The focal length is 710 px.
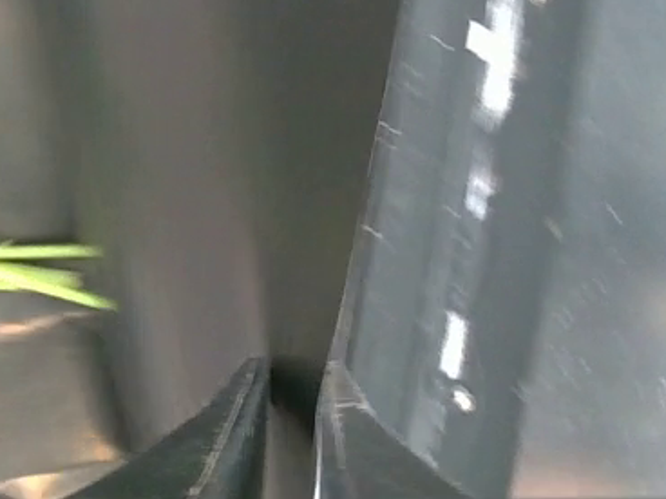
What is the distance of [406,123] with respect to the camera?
39.1cm

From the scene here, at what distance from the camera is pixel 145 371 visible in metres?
0.336

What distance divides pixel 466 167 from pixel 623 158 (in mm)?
118

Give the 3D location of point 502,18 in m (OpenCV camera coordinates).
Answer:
(0.096, -0.131, 0.410)

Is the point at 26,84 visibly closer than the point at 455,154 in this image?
Yes

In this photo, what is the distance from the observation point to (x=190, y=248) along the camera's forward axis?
337 millimetres

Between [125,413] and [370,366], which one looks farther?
[370,366]

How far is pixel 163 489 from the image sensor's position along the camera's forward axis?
81 mm

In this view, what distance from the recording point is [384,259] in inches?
15.37

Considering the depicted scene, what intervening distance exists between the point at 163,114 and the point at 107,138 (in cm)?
2.8

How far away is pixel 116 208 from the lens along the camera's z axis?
1.070ft

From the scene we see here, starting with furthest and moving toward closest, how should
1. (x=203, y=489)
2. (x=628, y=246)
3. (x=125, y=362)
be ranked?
(x=628, y=246), (x=125, y=362), (x=203, y=489)

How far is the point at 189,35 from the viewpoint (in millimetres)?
333

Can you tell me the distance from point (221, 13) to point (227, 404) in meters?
0.263

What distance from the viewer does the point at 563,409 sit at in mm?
447

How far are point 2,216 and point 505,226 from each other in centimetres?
27.0

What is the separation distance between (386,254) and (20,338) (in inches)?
7.48

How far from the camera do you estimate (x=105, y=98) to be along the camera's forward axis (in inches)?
12.71

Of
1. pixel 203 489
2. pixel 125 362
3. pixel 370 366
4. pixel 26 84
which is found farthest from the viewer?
pixel 370 366

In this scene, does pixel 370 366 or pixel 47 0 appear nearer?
pixel 47 0

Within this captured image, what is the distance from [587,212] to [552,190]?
3.0 centimetres

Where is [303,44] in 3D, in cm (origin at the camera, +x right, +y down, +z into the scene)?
(-1.5, -10.1, 35.6)

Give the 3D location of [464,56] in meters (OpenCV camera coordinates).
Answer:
(0.073, -0.107, 0.401)
